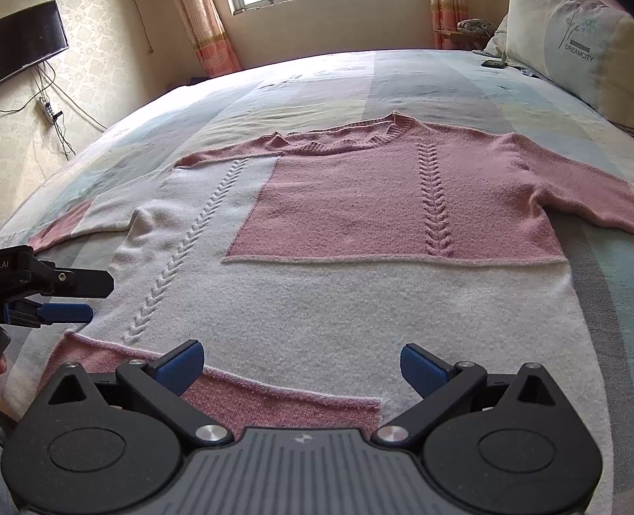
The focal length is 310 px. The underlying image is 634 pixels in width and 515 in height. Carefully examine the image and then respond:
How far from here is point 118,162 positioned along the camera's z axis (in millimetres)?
585

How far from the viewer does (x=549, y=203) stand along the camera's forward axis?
214 mm

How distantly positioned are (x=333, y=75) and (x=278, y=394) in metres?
0.82

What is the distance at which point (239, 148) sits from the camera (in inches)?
16.83

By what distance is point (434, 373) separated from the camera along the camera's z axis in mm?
96

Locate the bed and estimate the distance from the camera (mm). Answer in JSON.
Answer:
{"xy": [458, 76], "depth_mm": 610}

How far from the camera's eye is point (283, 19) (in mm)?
1896

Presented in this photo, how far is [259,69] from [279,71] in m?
0.37

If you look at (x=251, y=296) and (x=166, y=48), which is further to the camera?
(x=166, y=48)

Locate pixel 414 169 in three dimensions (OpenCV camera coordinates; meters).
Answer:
(0.101, -0.091, 0.299)

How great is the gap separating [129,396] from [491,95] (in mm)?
673

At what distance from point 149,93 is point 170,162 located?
225.7 cm

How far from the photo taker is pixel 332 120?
1.496ft

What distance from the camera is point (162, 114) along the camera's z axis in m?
0.89

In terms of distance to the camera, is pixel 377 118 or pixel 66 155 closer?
pixel 377 118

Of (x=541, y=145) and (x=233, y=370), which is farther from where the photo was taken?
(x=541, y=145)

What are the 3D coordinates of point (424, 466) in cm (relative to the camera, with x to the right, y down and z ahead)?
(2.0, 3.7, 4.4)

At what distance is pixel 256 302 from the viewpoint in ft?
0.69
